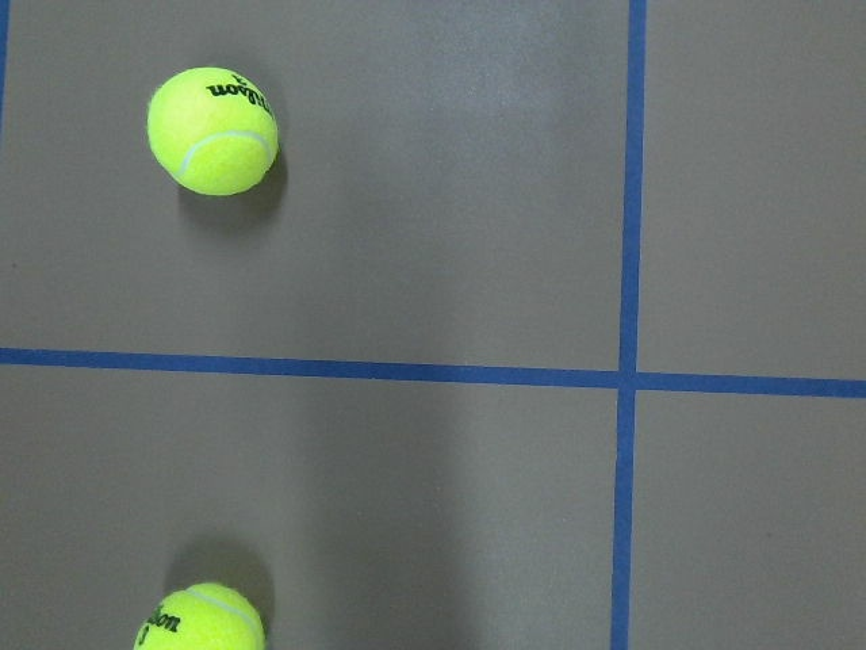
- I'm curious how wide the ball at (x=211, y=125) is.
- Looks like 67 mm.
- Tell me the distance between the camera and the ball at (x=211, y=125).
- 324 mm.
